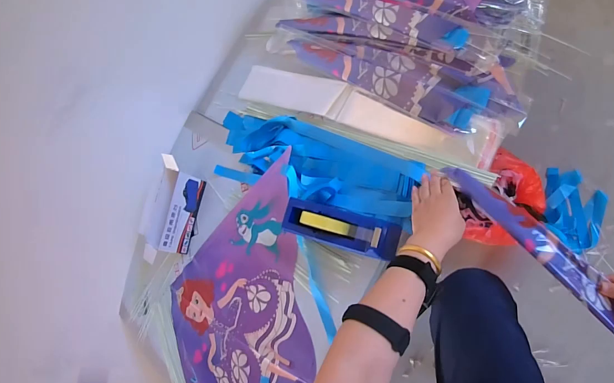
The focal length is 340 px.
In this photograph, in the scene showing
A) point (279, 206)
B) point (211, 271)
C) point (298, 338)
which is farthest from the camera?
point (211, 271)

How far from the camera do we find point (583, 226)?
77.2 cm

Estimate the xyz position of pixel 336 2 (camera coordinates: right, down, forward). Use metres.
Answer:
(0.047, -0.468, 0.758)

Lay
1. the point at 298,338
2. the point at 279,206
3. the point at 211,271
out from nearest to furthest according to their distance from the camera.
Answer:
the point at 298,338, the point at 279,206, the point at 211,271

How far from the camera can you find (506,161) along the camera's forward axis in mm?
762

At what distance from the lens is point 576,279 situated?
36.9 centimetres

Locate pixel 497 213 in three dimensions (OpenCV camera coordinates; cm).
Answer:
(28.7, 3.5, 46.0)

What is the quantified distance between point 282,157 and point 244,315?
38.6cm

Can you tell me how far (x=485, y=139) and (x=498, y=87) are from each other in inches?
4.58

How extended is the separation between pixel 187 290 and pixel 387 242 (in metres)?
0.62

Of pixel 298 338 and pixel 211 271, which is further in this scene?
pixel 211 271

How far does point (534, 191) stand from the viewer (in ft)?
2.53

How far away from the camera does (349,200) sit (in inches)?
27.11

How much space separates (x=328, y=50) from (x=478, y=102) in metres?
0.38

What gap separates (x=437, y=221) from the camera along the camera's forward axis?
0.46 metres

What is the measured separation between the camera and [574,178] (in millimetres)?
814

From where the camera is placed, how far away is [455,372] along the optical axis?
0.43 meters

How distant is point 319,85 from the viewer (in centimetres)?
80.4

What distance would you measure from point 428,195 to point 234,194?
1.690ft

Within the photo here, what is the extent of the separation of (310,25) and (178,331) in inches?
35.96

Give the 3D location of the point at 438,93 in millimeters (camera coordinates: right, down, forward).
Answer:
(250, -194, 613)

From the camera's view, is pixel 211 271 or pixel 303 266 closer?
pixel 303 266
